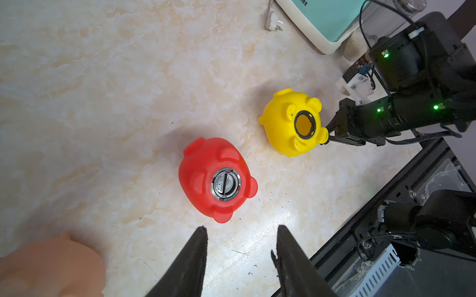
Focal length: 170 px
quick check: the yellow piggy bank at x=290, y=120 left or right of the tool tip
right
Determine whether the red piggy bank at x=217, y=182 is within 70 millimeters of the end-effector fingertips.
No
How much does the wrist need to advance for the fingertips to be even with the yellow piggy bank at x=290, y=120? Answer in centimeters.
19.4
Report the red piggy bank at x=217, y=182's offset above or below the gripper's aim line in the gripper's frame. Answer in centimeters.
6.3 down
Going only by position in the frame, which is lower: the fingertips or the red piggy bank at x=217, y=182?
The fingertips
